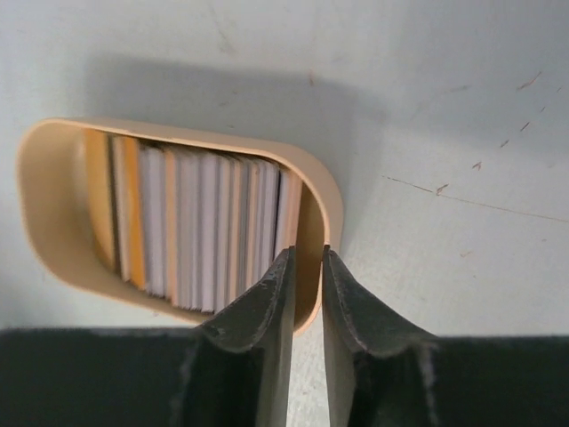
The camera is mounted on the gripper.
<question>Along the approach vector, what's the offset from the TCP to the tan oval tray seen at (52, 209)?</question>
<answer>Around 2.9 in.</answer>
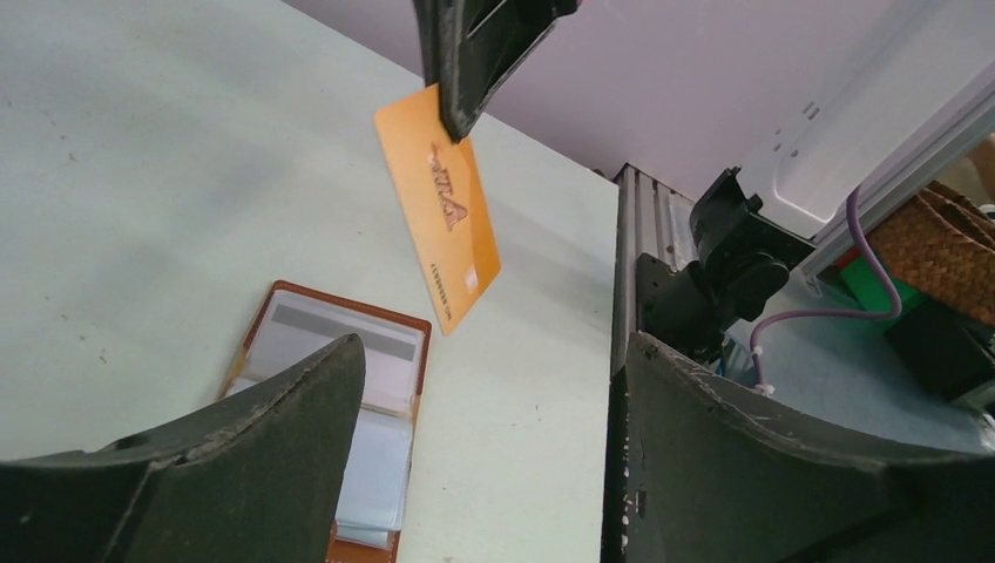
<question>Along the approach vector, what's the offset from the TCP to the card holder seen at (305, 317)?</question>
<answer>Around 3.7 in.</answer>
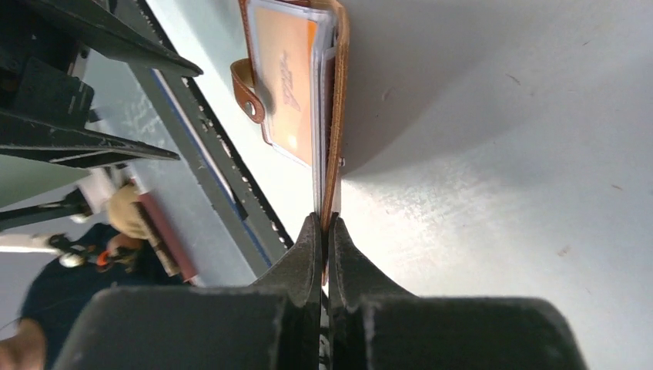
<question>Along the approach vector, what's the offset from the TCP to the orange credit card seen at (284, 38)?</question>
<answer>Around 3.4 in.</answer>
